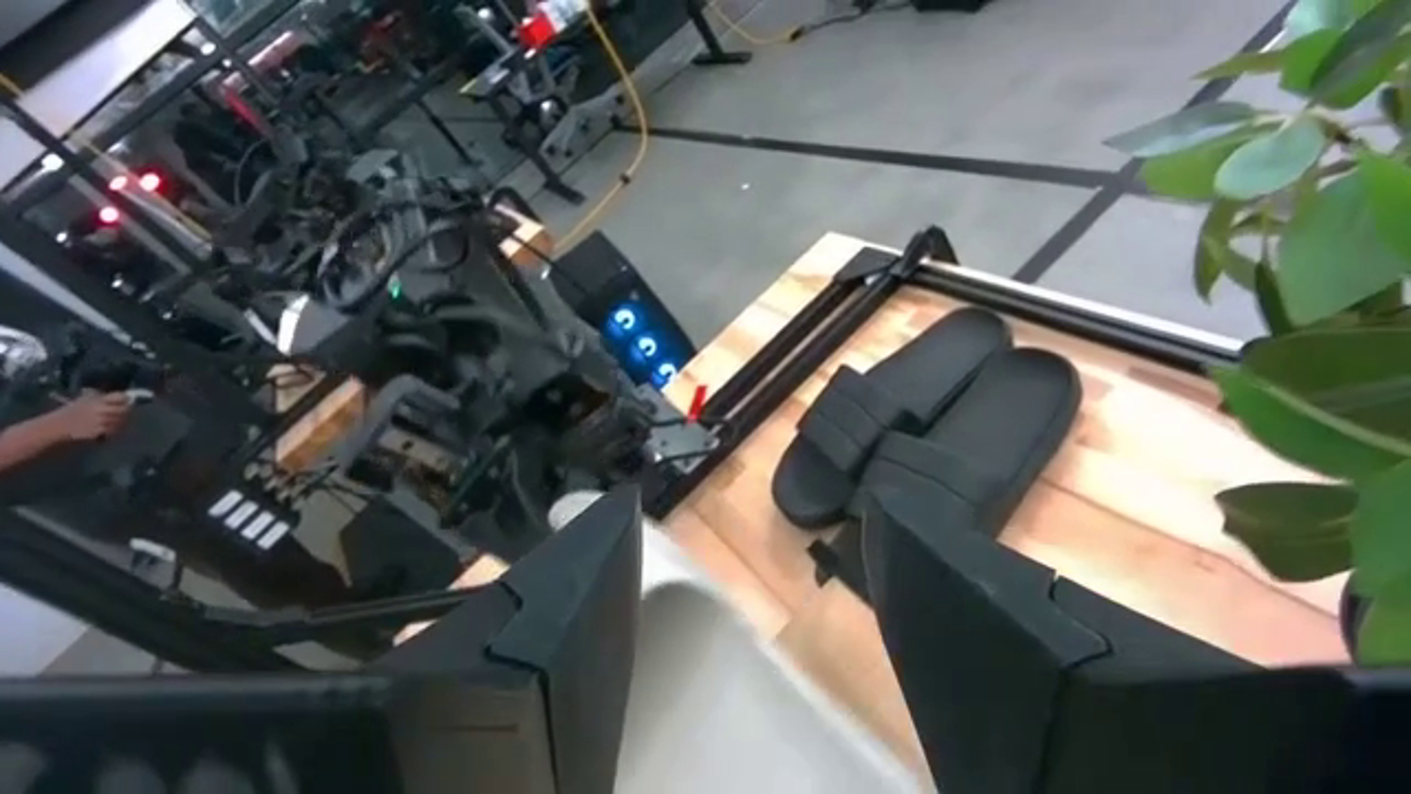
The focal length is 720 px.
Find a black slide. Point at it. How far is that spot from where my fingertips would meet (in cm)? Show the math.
Where the fingertips would meet: at (768, 514), depth ≈ 10.9 cm
Black slide: at (885, 400), depth ≈ 62.9 cm
Forward = object depth - fingertip depth = 62.9 - 10.9 = 52.0 cm
Right of the fingertips ≈ 15.2 cm
Down from the fingertips ≈ -1.1 cm
Distance = √(forward² + right² + down²) = √(52.0² + 15.2² + (-1.1)²) = 54.2 cm
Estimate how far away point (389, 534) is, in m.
2.123
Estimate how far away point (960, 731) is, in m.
0.077
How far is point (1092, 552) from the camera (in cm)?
51.1
